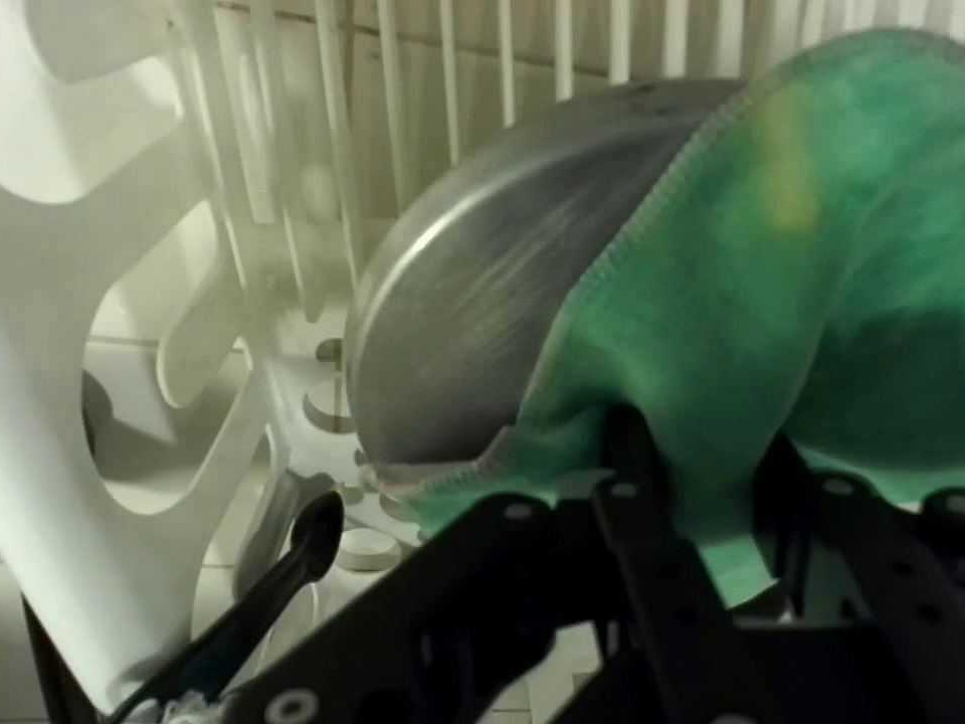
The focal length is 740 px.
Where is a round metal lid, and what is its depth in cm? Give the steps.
Position in the image: (476, 312)
Edges: (364, 452), (611, 88)
Size in the image = √((611 - 364)² + (452 - 88)²) = 440 px
True size ≈ 10.2 cm
Depth = focal length × true size / size in the image = 740 × 10.2 / 440 = 17.2 cm
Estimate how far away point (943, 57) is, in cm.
11.8
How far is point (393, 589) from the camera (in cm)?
10.0
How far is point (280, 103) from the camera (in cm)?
21.1
